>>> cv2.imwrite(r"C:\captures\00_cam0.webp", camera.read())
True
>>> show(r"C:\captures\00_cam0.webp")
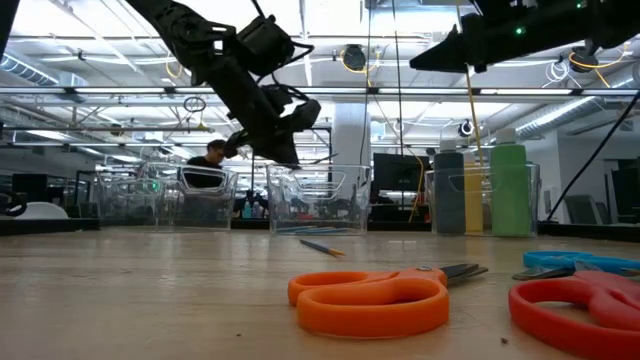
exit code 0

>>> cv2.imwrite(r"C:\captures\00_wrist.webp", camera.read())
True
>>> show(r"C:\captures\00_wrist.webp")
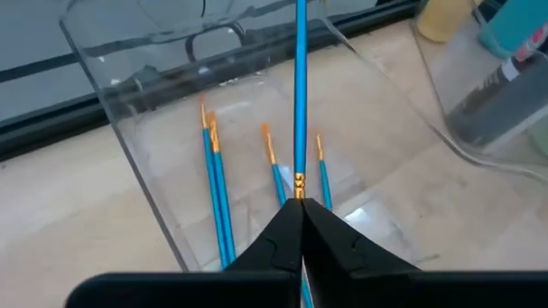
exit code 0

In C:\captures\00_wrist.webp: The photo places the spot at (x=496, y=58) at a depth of 14.9 inches.
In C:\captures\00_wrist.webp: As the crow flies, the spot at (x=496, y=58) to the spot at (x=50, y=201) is 19.8 inches.
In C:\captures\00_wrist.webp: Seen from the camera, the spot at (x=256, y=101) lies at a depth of 10.9 inches.
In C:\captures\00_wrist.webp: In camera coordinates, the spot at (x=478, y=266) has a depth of 9.0 inches.
